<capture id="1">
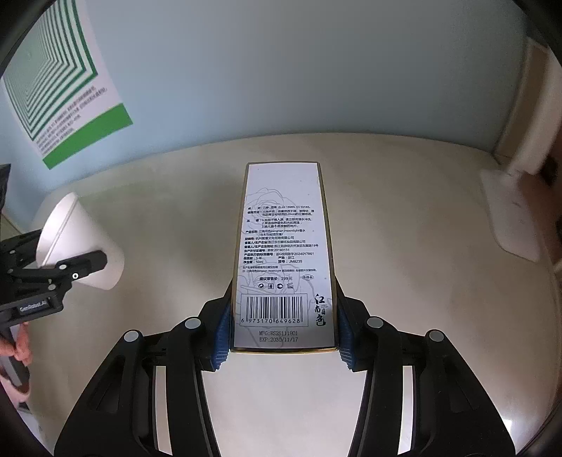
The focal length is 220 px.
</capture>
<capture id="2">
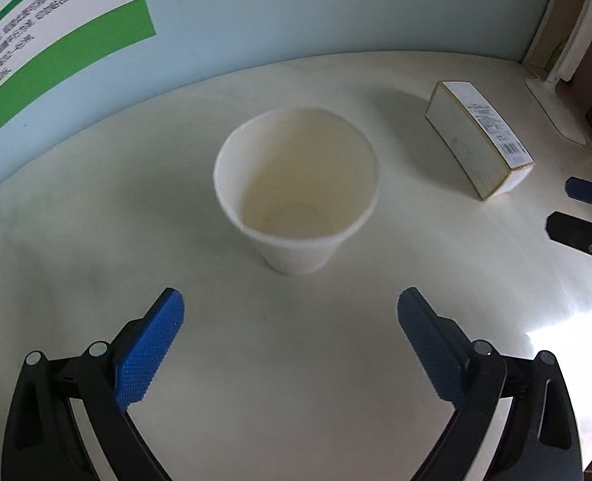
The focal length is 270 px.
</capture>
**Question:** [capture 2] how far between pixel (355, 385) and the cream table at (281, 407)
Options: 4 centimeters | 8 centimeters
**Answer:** 4 centimeters

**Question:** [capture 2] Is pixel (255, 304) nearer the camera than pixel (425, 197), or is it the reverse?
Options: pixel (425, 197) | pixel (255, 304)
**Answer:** pixel (255, 304)

